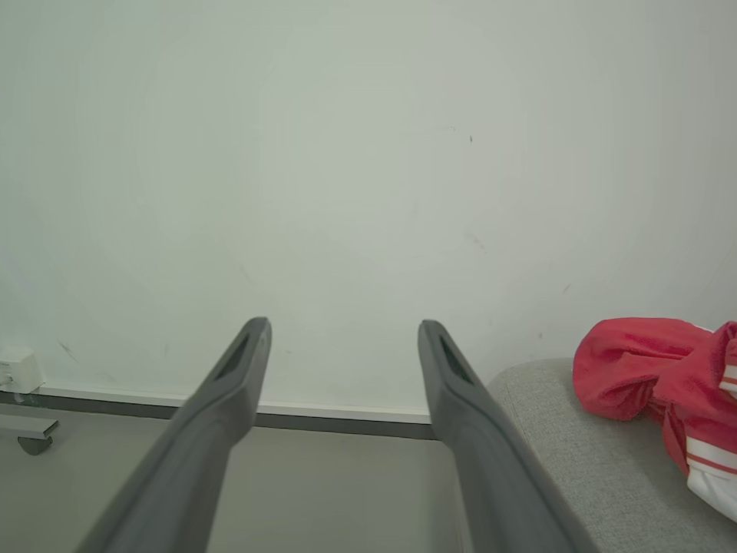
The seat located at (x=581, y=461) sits 311 millimetres from the camera.
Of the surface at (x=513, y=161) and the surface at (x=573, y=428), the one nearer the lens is the surface at (x=573, y=428).
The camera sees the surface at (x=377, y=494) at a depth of 669 millimetres.
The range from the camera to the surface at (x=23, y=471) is 695 millimetres.
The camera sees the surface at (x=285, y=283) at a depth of 719 millimetres.
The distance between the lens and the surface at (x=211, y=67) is 619 millimetres.
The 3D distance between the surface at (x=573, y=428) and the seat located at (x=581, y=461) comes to 39 millimetres.
